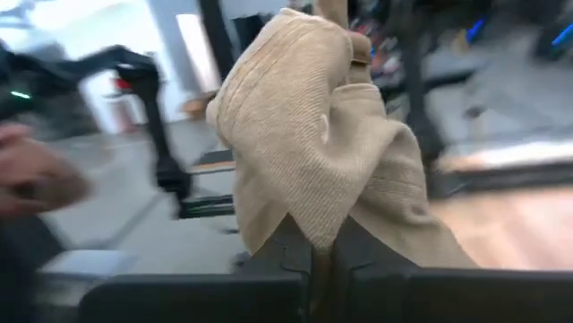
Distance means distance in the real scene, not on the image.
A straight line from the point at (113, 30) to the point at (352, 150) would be 6.0 metres long.
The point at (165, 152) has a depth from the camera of 0.7 metres.
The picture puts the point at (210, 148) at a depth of 3.9 metres.
